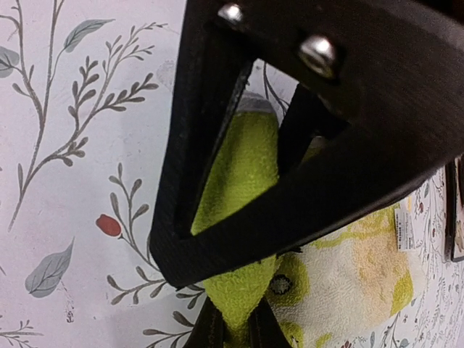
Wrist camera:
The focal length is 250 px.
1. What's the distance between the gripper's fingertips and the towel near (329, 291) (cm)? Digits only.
5.3
